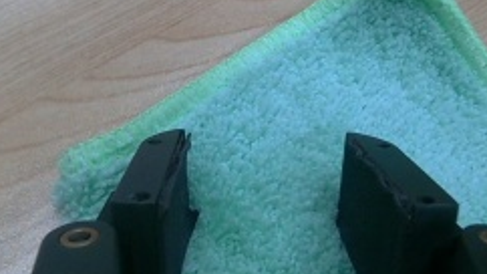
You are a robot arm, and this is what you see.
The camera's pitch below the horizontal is 62°.
